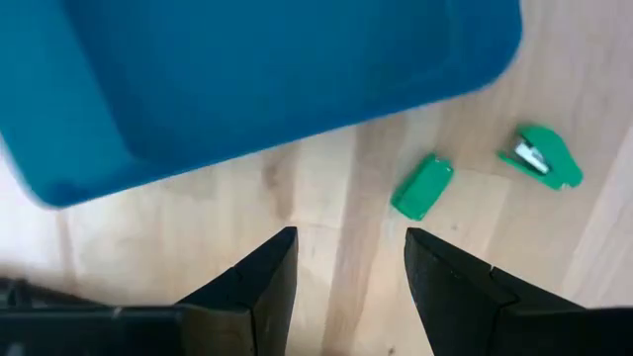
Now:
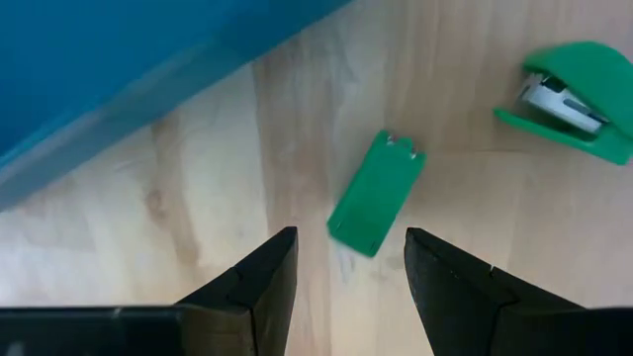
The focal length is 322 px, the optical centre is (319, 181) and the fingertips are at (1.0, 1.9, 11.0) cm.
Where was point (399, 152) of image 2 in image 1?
[441, 166]
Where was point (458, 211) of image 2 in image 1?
[468, 205]
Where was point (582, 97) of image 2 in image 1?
[541, 152]
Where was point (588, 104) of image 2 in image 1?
[543, 157]
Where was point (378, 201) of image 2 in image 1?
[426, 189]
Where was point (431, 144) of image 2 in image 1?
[459, 164]
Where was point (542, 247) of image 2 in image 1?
[512, 234]
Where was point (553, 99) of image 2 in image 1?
[526, 151]
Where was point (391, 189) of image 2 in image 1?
[434, 186]
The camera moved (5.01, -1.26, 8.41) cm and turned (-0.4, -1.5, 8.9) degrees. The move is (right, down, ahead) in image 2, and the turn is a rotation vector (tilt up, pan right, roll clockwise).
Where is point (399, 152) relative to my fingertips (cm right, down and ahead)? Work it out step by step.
Match in image 1: (441, 166)
Lens distortion: small
With the camera's turn undone = (441, 166) rotated by (0.4, 1.5, -8.9) degrees = (447, 144)
Shift in x = 447 - 399 = 48 px
Pixels from centre = 447 - 319 = 128 px
Depth = (focal length * move right - pixels from centre * move ahead) / shift = (322 * 5.01 - 128 * 8.41) / 48 = (1613.22 - 1076.48) / 48 = 536.74 / 48 = 11.2 cm
Right of the camera = (x - centre x) * depth / focal length = (399 - 319) * 11.2 / 322 = 2.8 cm
Down from the camera = (y - centre y) * depth / focal length = (152 - 181) * 11.2 / 322 = -1.0 cm
Offset = (right, down, depth) - fingertips = (2.8, -1.0, 11.2) - (1.0, 1.9, 11.0) = (1.8, -2.9, 0.2) cm
Is that point where the fingertips would close? no
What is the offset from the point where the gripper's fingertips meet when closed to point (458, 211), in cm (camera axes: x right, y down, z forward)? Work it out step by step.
Match in image 1: (468, 205)
Lens distortion: small
With the camera's turn undone = (468, 205) rotated by (0.4, 1.5, -8.9) degrees = (480, 179)
Shift in y = 179 - 211 = -32 px
Pixels from centre = 179 - 181 = -2 px
Depth = (focal length * move down - pixels from centre * move ahead) / shift = (322 * (-1.26) - (-2) * 8.41) / (-32) = (-405.72 - (-16.82)) / (-32) = -388.9 / (-32) = 12.2 cm
Right of the camera = (x - centre x) * depth / focal length = (458 - 319) * 12.2 / 322 = 5.3 cm
Down from the camera = (y - centre y) * depth / focal length = (211 - 181) * 12.2 / 322 = 1.1 cm
Offset = (right, down, depth) - fingertips = (5.3, 1.1, 12.2) - (1.0, 1.9, 11.0) = (4.3, -0.8, 1.2) cm
Is that point where the fingertips would close? maybe
